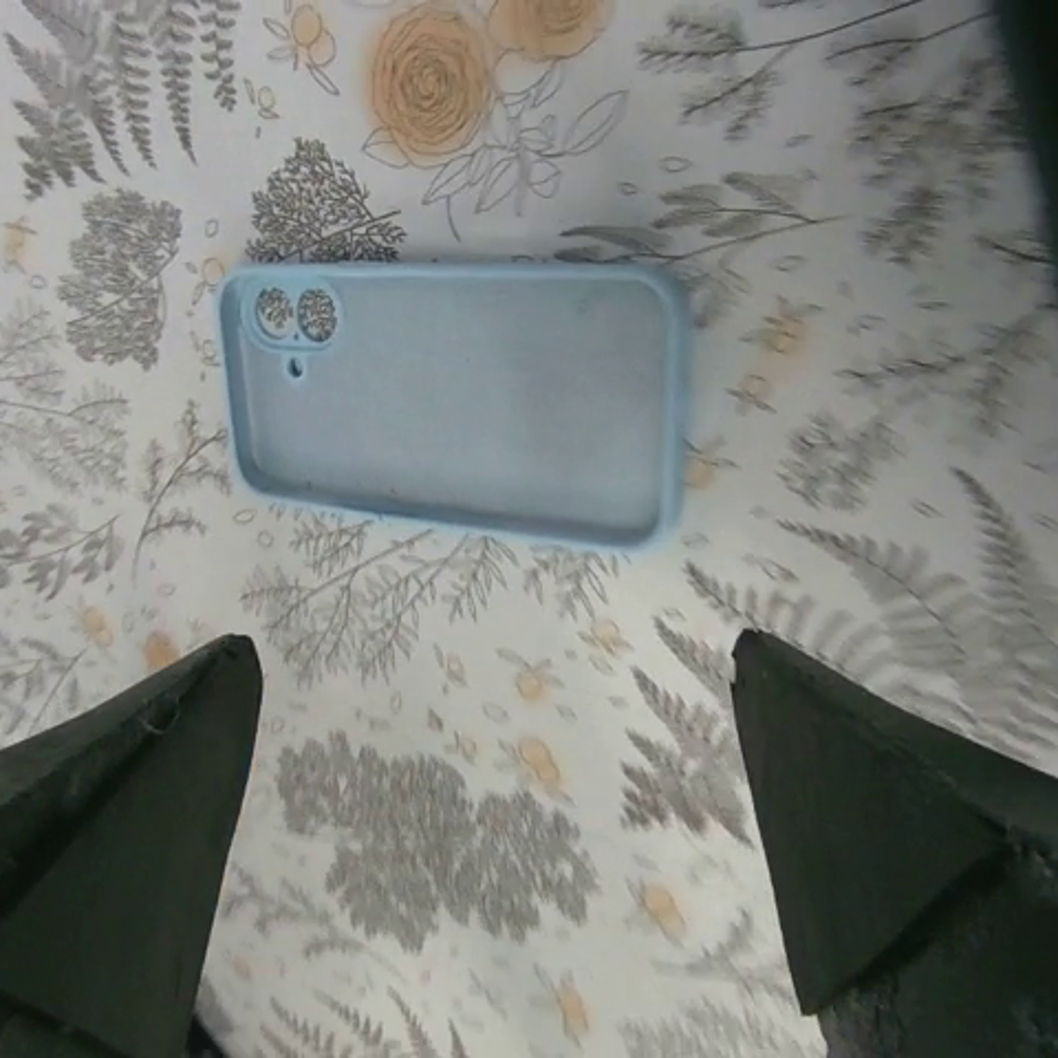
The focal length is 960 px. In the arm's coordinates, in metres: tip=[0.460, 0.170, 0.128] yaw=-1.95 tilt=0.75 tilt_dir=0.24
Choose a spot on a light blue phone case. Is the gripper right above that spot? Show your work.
Light blue phone case: at (459, 391)
Where the gripper would land: (716, 491)
Gap right in the image ≈ -0.076 m
Gap up in the image ≈ 0.023 m
Image right, in the arm's axes = (cos(yaw), sin(yaw)) = (cos(-1.95), sin(-1.95)) = (-0.370, -0.929)
Image up, in the arm's axes = (-sin(yaw), cos(yaw)) = (0.929, -0.370)
Move = gap right × image right + gap up × image up = -0.076 × (-0.370, -0.929) + 0.023 × (0.929, -0.370) = (0.049, 0.062) m
New position = tip + move = (0.460, 0.170) + (0.049, 0.062) = (0.509, 0.232) m
Length of the move = √(0.049² + 0.062²) = 0.079 m
Lined up (within 0.02 m)? 0.079 ≥ 0.02, so no
